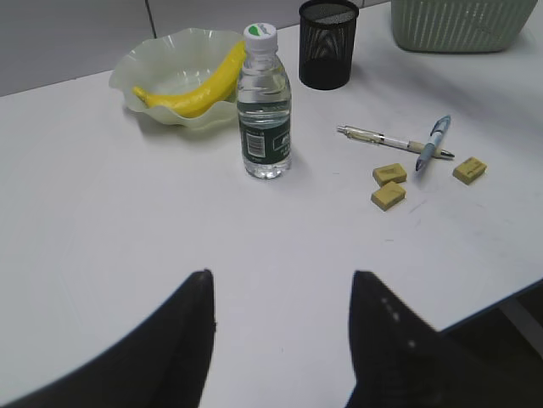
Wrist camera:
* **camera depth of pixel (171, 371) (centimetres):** 7.8
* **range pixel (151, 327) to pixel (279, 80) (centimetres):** 35.5
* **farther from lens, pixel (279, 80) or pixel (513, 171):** pixel (513, 171)
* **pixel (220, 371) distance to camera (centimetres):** 34.3
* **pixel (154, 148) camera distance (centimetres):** 53.7
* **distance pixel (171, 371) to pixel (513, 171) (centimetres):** 51.1
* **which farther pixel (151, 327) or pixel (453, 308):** pixel (453, 308)
